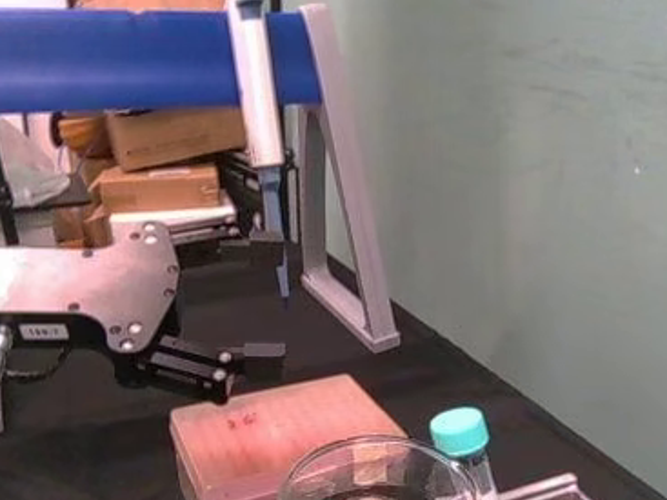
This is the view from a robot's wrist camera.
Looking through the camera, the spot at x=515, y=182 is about 1.075 m away.
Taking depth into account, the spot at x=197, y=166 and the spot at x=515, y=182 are 0.985 m apart.
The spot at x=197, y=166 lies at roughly 1.836 m from the camera.
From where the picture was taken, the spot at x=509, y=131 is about 1.074 m away.
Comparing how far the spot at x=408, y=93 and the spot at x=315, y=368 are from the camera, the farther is the spot at x=408, y=93.
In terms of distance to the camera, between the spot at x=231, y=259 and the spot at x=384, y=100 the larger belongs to the spot at x=384, y=100.
